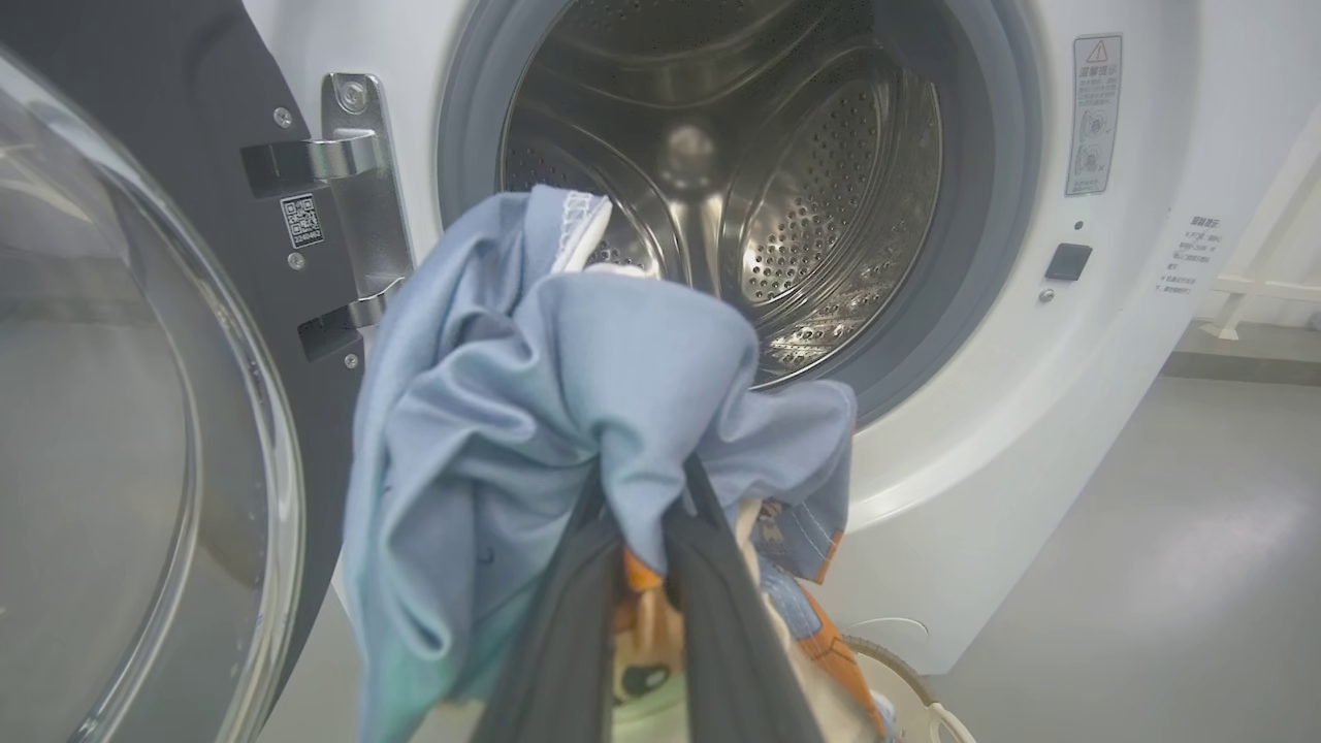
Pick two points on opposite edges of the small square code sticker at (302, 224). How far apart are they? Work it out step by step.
Physical size ≈ 2.1 cm
Opposite edges: (295, 196), (309, 246)
Apparent size = √((309 − 295)² + (246 − 196)²) = 52 px
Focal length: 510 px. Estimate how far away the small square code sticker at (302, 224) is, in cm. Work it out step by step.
Depth = focal length × physical size ÷ apparent size = 510 × 2.1 ÷ 52 = 20.6 cm
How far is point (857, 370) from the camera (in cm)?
36.8
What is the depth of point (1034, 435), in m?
0.35
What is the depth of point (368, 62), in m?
0.23
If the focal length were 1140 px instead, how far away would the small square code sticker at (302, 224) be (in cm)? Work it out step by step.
Depth = focal length × physical size ÷ apparent size = 1140 × 2.1 ÷ 52 = 46.0 cm
